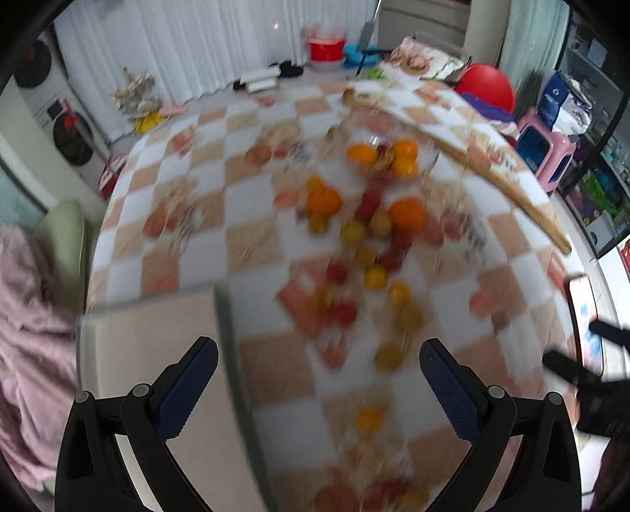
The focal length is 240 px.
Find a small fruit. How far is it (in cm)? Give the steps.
Pixel: (375, 279)
Edge pixels: (375, 264), (375, 289)
Apparent span = 289 - 264 = 25 px
True span: about 2.3 cm
Depth = focal length * true span / apparent span = 240 * 2.3 / 25 = 22.1 cm
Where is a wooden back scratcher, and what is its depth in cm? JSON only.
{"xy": [475, 160], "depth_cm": 28.6}
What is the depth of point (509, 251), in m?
0.23
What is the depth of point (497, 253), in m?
0.23
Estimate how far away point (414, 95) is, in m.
0.38
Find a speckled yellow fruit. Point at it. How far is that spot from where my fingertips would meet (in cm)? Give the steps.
Where the fingertips would meet: at (316, 332), depth: about 13.1 cm
Speckled yellow fruit: at (399, 294), depth: about 20.8 cm
Forward = object depth - fingertip depth = 20.8 - 13.1 = 7.7 cm
Right of the fingertips: about 7.3 cm
Down from the fingertips: about -1.2 cm
Total distance = sqrt(forward^2 + right^2 + down^2) = sqrt(7.7^2 + 7.3^2 + (-1.2)^2) = 10.7 cm
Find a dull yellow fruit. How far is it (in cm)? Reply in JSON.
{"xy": [353, 232], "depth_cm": 23.0}
